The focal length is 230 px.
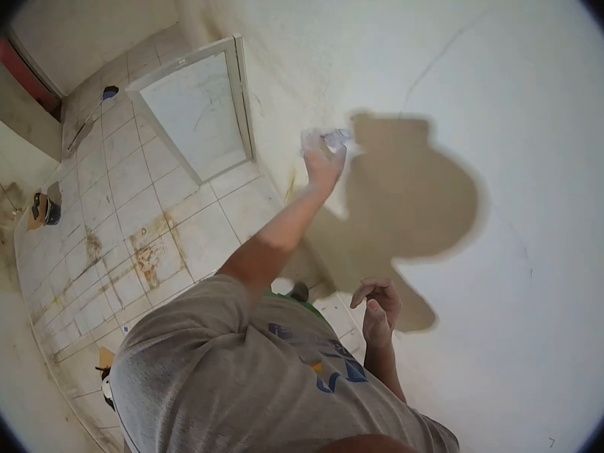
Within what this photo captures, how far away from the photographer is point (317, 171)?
44.7 centimetres

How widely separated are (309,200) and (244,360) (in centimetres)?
32.0

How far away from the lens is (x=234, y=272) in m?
0.397

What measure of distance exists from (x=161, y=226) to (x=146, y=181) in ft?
1.203

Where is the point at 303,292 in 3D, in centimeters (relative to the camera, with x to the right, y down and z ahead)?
(1.0, 39.0, 134.5)

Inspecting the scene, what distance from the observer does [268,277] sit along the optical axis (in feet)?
1.388

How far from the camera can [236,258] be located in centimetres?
40.6

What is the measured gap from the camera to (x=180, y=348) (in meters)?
0.170

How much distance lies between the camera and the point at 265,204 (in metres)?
1.456

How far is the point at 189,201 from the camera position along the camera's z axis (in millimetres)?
1387

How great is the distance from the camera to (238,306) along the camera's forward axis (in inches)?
12.27

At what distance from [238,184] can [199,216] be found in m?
0.329

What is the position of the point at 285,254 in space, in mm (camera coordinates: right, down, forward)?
(-30, 51, 432)

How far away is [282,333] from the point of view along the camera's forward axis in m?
0.369

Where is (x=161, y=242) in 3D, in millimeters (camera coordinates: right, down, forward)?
(-909, 106, 1310)
